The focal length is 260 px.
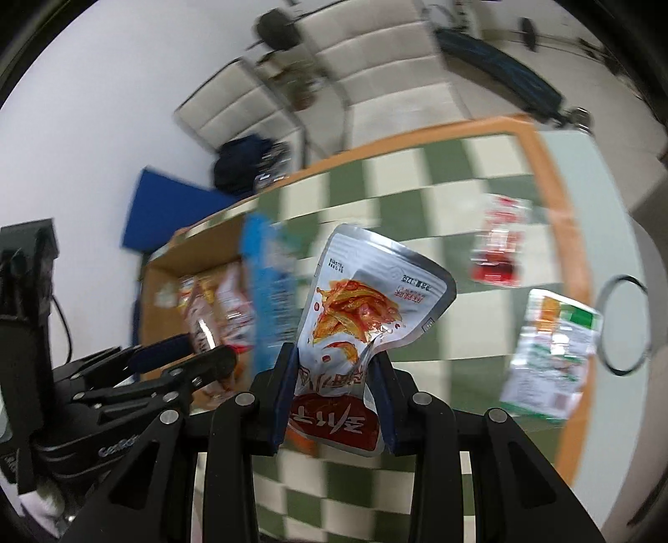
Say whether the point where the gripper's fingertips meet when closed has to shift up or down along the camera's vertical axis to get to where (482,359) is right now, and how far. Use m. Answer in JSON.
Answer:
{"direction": "down", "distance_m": 0.046}

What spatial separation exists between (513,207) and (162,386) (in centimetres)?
37.7

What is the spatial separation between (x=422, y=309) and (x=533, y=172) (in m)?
0.30

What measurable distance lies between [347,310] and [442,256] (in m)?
0.22

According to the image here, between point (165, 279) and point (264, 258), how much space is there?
32.1 cm

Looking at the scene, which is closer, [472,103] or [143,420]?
[143,420]

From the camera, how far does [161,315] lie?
43.9 centimetres

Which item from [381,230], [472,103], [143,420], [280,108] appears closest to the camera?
[143,420]

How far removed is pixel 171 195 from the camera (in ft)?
2.34

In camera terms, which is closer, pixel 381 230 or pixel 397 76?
pixel 381 230

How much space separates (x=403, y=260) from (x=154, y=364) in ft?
0.71

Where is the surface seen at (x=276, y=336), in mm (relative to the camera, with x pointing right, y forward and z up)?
(-64, 285, -60)

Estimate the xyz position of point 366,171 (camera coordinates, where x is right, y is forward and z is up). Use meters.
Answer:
(0.051, 0.349, 0.163)

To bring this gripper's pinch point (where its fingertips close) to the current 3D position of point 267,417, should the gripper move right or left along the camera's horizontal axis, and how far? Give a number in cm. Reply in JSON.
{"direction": "left", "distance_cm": 2.1}

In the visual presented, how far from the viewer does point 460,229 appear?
0.27 m

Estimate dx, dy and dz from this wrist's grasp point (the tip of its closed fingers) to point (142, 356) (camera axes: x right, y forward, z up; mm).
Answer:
(-163, 41, -26)

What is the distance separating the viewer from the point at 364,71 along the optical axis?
638 mm

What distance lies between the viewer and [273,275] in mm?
299

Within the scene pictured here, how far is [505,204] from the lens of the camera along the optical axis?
0.25 m

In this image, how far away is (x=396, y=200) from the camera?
0.32 metres

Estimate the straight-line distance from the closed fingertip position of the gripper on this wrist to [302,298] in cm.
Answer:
23.0

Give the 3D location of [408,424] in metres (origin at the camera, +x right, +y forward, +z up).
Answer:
(0.023, 0.067, -0.043)

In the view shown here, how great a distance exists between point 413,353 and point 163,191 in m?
0.87

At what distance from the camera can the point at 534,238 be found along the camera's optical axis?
0.23m

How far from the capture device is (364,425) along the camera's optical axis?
11.0 cm

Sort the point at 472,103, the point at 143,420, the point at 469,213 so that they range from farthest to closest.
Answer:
the point at 472,103 → the point at 469,213 → the point at 143,420

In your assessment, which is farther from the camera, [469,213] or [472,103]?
[472,103]
